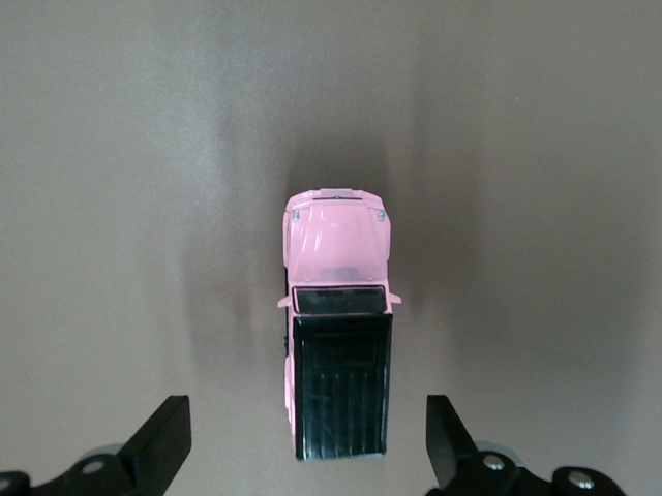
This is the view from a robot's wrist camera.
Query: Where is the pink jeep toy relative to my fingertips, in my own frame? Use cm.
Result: Right: 1.2 centimetres, up: 4.5 centimetres, back: 1.0 centimetres
